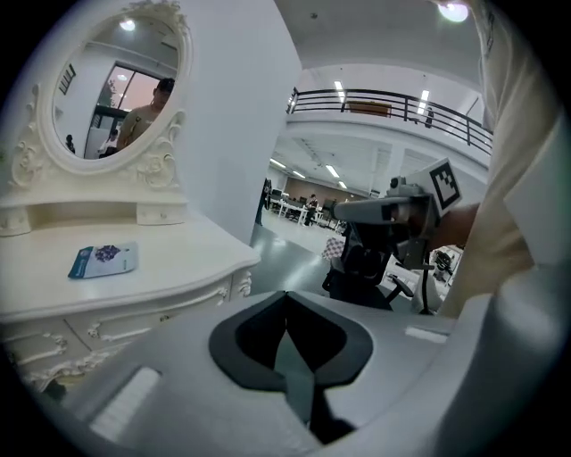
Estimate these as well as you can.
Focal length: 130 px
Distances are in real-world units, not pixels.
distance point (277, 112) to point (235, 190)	0.648 meters.
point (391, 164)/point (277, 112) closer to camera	Point (277, 112).
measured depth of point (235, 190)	0.772 meters.
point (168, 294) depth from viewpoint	0.186 meters.
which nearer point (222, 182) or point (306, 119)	Point (222, 182).
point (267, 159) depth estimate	0.903 meters.
